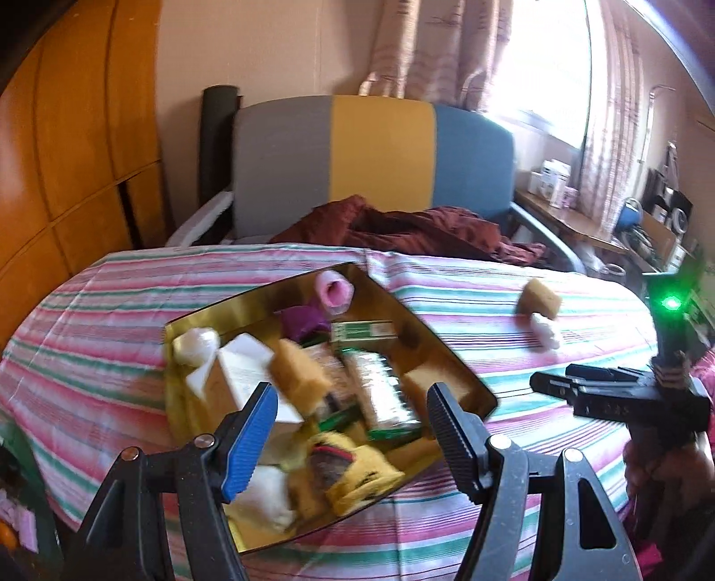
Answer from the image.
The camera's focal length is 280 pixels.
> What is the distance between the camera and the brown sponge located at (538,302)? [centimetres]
37.8 centimetres.
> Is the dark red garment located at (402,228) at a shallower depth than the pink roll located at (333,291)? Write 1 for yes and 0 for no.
0
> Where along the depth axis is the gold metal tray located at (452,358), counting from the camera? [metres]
0.268 metres.
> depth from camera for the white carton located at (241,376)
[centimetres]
21.5 centimetres.
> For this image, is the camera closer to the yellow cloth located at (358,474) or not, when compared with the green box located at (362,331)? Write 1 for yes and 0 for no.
1
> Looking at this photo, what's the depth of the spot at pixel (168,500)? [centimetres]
17.3 centimetres.
